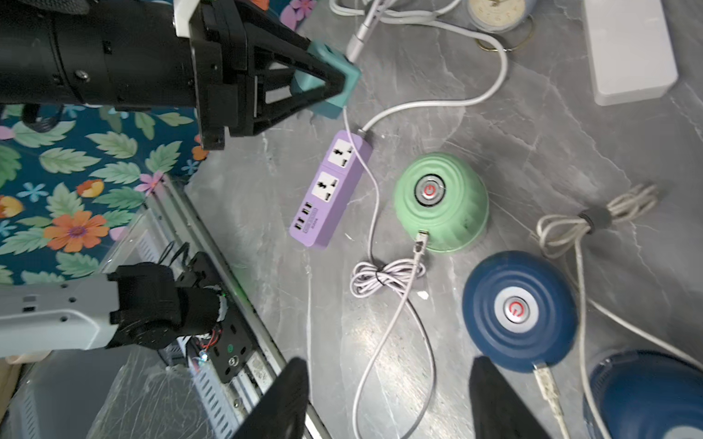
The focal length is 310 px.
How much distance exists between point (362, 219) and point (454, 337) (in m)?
0.179

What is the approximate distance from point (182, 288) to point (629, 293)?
1.720 feet

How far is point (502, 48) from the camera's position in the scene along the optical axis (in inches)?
13.98

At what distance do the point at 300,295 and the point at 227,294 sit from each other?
0.131 m

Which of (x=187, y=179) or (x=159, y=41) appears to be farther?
(x=187, y=179)

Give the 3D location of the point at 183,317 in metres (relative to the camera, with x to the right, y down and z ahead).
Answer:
(-0.217, 0.118, 0.438)

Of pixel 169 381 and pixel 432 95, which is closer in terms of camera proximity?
pixel 432 95

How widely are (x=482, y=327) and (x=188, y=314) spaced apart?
0.382 m

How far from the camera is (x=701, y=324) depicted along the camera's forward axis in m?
0.244

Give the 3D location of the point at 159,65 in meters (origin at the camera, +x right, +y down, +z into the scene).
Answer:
(-0.105, -0.080, 0.175)

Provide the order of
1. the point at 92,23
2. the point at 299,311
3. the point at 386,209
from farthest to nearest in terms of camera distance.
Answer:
the point at 299,311
the point at 386,209
the point at 92,23

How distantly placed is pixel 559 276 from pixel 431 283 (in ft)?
0.530

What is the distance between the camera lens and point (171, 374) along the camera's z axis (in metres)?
0.530

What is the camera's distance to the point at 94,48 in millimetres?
164

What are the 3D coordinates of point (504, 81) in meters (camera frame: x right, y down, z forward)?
(0.198, -0.165, 0.372)

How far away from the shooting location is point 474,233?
282 mm

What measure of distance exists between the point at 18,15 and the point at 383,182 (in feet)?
1.123

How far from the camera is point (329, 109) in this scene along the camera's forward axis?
25.3cm

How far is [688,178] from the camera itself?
264 mm

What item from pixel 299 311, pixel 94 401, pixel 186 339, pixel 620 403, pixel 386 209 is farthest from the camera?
pixel 94 401

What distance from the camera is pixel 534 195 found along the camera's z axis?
329mm

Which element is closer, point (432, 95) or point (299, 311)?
point (432, 95)

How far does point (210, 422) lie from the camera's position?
0.471 m
